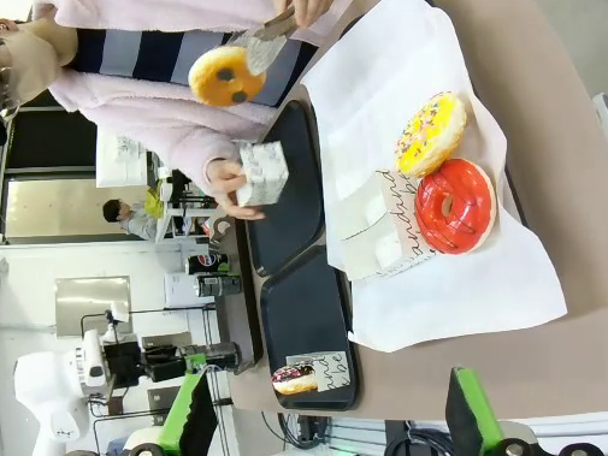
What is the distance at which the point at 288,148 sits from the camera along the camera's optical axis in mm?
750

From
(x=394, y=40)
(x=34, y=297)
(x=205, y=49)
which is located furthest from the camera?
(x=34, y=297)

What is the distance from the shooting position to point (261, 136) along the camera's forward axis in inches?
34.23

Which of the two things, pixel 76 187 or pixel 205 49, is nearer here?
pixel 205 49

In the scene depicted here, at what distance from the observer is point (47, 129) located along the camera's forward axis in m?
3.69

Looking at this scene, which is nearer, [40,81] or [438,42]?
[438,42]

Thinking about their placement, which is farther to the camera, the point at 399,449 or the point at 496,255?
the point at 399,449

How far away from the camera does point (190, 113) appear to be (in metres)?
0.81

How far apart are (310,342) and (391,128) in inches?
14.36

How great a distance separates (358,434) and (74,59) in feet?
2.92

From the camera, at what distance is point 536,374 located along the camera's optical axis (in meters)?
0.35

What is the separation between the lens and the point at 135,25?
0.64 meters

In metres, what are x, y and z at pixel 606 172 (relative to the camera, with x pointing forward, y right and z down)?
(0.288, 0.237, -0.048)

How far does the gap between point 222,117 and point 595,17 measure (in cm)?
113.3

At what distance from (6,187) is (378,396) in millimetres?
4050

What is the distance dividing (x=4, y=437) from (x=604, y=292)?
4.01 meters

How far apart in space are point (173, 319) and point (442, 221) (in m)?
3.47

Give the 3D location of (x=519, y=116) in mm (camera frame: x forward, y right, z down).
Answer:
(365, 198, -106)

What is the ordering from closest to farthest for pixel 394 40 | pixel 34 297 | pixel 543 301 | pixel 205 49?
pixel 543 301 → pixel 394 40 → pixel 205 49 → pixel 34 297

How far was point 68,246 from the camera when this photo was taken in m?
3.40

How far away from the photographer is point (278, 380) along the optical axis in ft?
2.12

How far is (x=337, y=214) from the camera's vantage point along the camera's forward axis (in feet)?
1.87

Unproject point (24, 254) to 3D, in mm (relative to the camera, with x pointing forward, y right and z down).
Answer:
(3235, -2389, 188)
